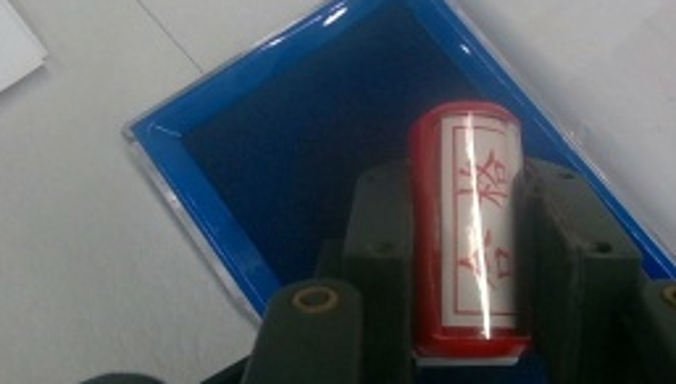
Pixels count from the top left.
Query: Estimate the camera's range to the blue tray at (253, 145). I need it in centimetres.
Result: Approximately 13.9 cm.
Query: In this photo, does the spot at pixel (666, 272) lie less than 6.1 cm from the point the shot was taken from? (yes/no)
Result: No.
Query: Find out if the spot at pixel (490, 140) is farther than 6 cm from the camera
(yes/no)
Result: Yes.
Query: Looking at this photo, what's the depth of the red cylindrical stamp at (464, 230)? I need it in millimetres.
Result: I'd estimate 88 mm.
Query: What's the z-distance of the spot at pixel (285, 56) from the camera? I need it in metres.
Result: It's 0.143 m away.
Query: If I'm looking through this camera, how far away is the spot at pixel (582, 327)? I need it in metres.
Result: I'd say 0.071 m.
